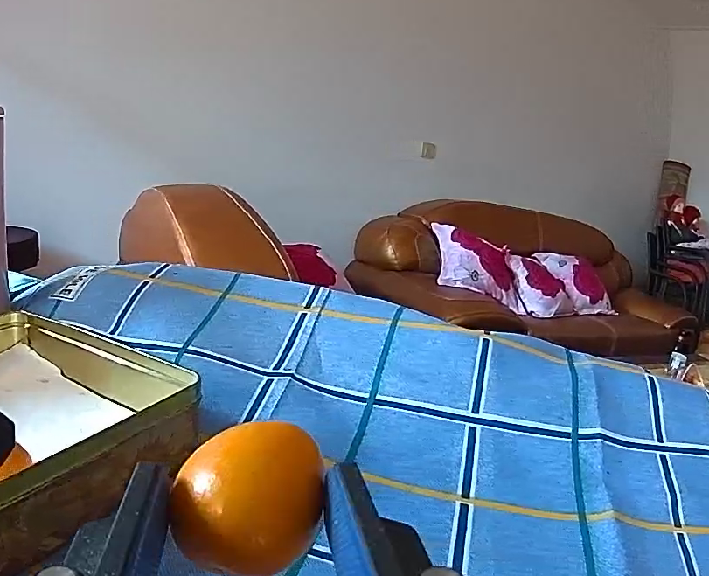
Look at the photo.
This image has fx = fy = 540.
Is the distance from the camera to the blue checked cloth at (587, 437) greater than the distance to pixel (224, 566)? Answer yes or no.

yes

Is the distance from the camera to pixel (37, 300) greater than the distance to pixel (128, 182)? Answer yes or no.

no

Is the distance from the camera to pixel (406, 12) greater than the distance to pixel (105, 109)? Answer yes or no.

yes

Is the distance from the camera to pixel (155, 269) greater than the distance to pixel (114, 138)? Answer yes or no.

no

